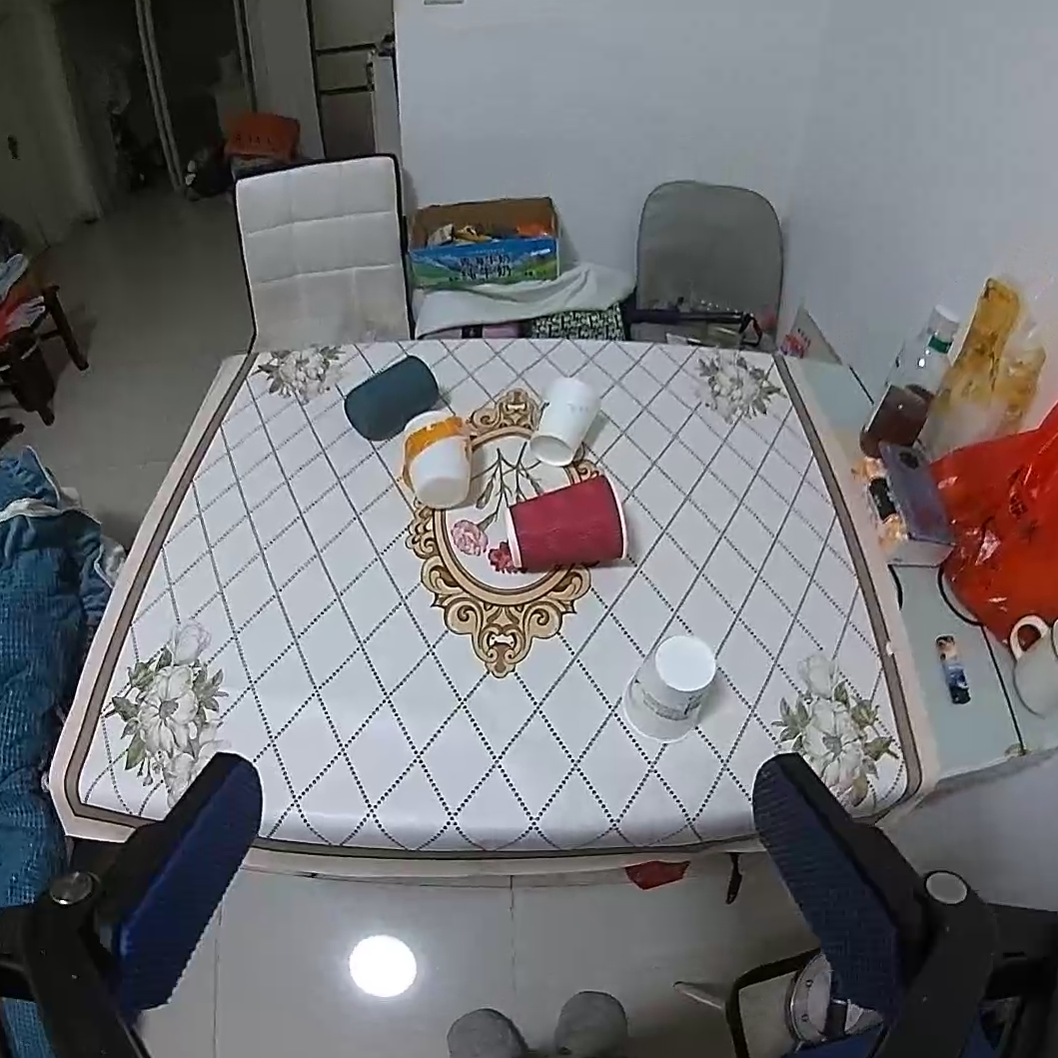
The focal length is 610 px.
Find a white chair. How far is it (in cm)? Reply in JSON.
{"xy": [319, 248], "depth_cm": 129.6}
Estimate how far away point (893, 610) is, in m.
0.607
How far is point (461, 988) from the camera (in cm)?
98.0
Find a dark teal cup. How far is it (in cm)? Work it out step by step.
Location: (389, 394)
Opposite edges: (353, 427), (432, 372)
Apparent size = sqrt((432 - 353)**2 + (427 - 372)**2) = 96 px
Real size ~ 12.0 cm
Distance = focal length * real size / apparent size = 610 * 12.0 / 96 = 76.2 cm
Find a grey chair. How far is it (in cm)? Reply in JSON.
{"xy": [709, 243], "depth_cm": 134.2}
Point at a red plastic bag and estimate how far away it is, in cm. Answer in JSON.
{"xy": [1020, 519], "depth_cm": 51.7}
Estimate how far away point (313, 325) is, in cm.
142.9
